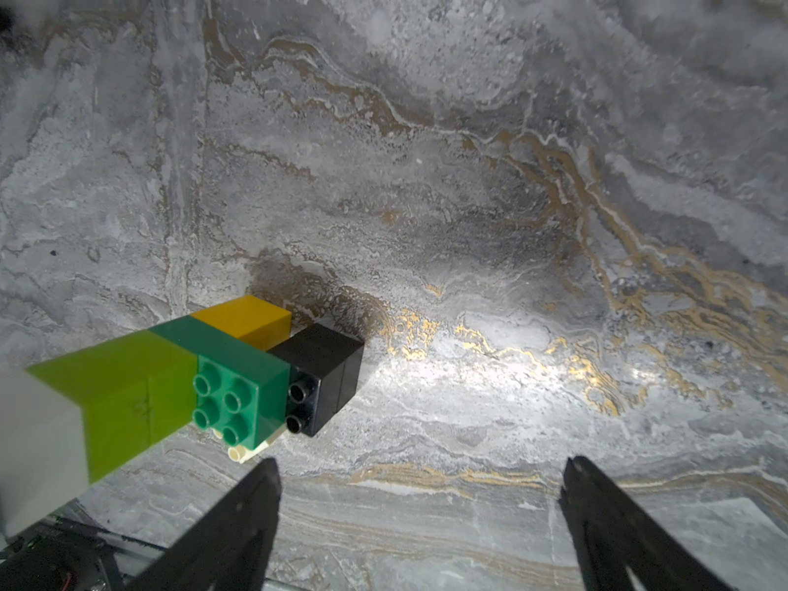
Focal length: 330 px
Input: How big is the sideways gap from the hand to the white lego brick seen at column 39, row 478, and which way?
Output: left by 4.4 in
